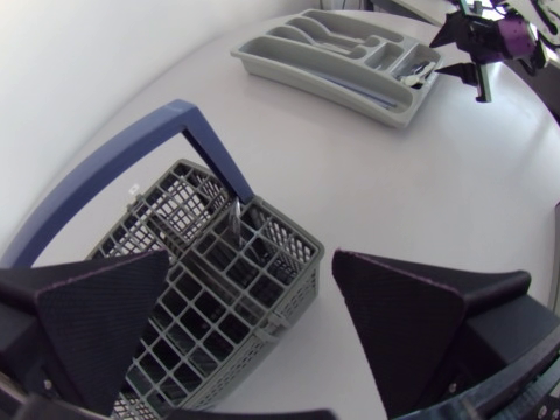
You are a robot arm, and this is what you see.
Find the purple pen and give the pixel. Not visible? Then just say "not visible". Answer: not visible
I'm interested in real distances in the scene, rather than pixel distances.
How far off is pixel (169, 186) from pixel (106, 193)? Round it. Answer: around 10 inches
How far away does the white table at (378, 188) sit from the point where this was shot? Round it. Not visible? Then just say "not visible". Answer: around 12 inches
